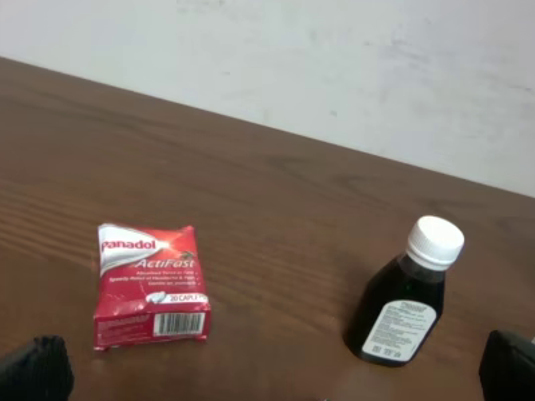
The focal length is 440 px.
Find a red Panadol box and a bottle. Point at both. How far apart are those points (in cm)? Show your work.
Red Panadol box: at (153, 308), depth ≈ 26.5 cm
Bottle: at (400, 308), depth ≈ 27.7 cm
Offset across the image ≈ 15.5 cm
Depth offset = 27.7 - 26.5 = 1.2 cm
Straight-line distance = √(offset across the image² + depth offset²) = √(15.5² + 1.2²) = 15.5 cm
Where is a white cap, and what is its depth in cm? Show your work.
Pixel: (436, 239)
Edges: (411, 231), (457, 255)
Size in pixels = √((457 - 411)² + (255 - 231)²) = 52 px
True size ≈ 3.0 cm
Distance = focal length · true size / size in pixels = 440 · 3.0 / 52 = 25.4 cm
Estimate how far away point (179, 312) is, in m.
0.272
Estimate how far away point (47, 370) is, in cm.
8.6
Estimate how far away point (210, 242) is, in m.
0.381
